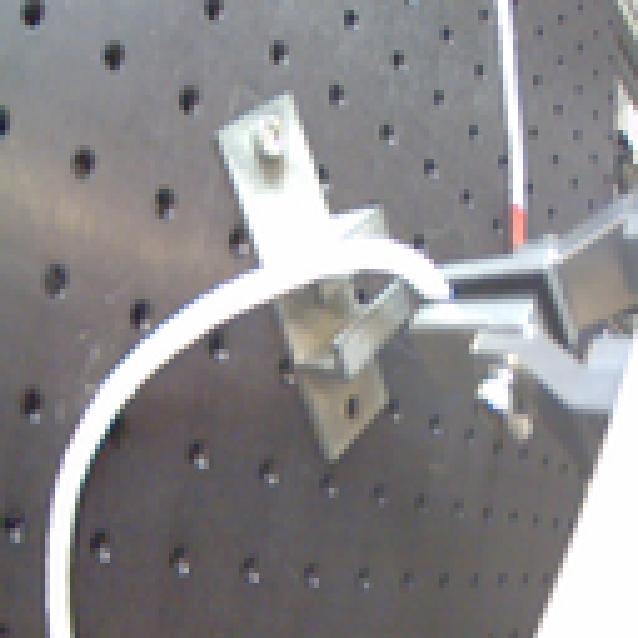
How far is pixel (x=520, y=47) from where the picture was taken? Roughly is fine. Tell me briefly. About 243 mm from the camera.
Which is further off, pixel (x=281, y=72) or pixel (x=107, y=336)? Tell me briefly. It's pixel (x=281, y=72).
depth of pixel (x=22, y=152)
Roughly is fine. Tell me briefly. Roughly 114 mm.
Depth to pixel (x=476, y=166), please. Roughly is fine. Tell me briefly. Approximately 219 mm.
